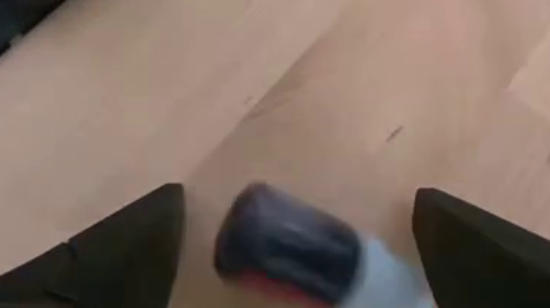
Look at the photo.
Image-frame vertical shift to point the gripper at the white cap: down
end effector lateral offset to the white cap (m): right: 0.015
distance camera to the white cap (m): 0.100
